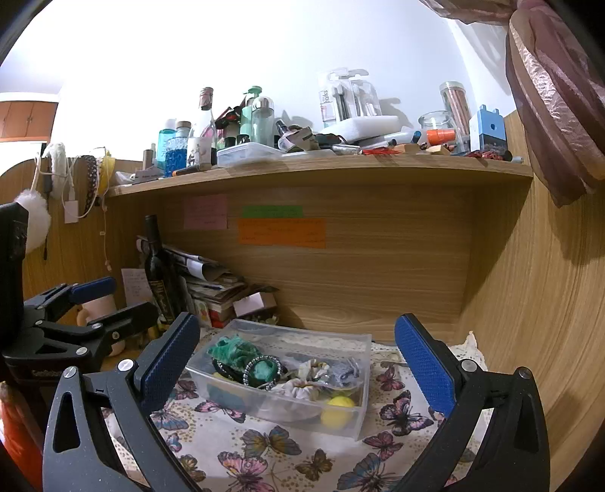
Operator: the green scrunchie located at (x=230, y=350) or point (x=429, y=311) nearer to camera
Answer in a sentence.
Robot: In the comparison between the green scrunchie located at (x=230, y=350) and point (x=429, y=311), the closer to the camera is the green scrunchie located at (x=230, y=350).
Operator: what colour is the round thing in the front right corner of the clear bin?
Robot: yellow
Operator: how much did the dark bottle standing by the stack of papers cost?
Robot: i can't tell what the bottle cost from a photo.
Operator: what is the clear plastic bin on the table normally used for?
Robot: it's normally used for storing and organizing small items.
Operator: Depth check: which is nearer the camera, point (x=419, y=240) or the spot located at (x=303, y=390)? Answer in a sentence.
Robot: Of point (x=419, y=240) and the spot located at (x=303, y=390), the camera is closer to the spot located at (x=303, y=390).
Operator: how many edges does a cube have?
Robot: 12 edges
